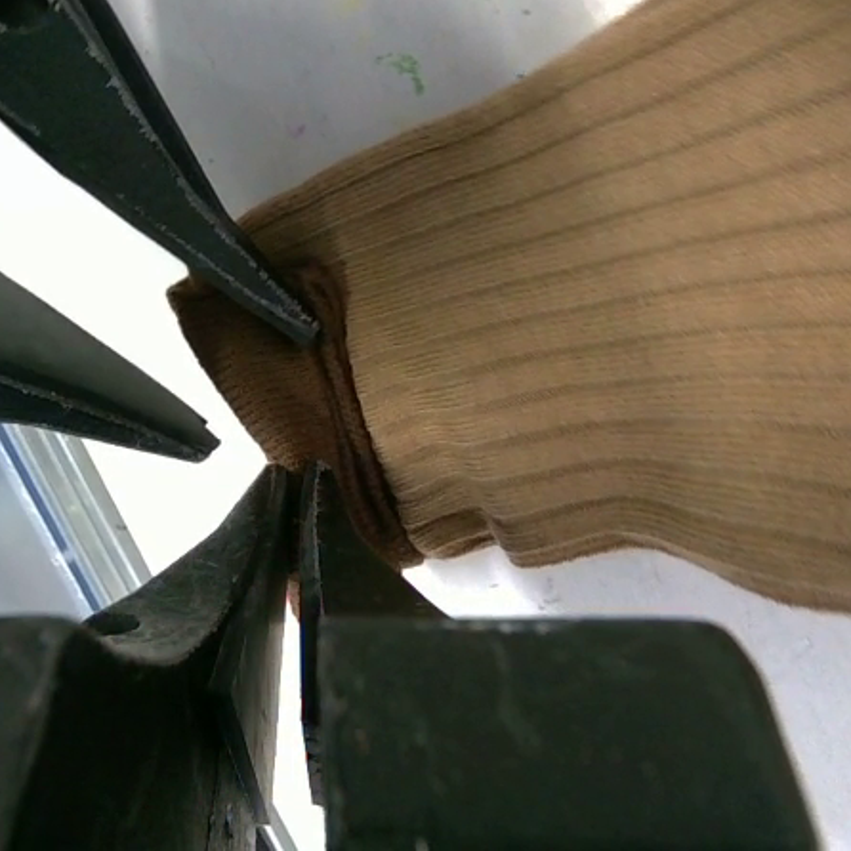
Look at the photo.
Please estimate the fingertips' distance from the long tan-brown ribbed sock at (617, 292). That's about 3 inches.
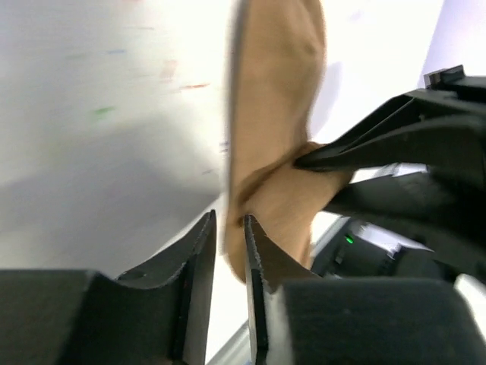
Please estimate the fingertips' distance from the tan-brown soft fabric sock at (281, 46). That's about 4 inches.
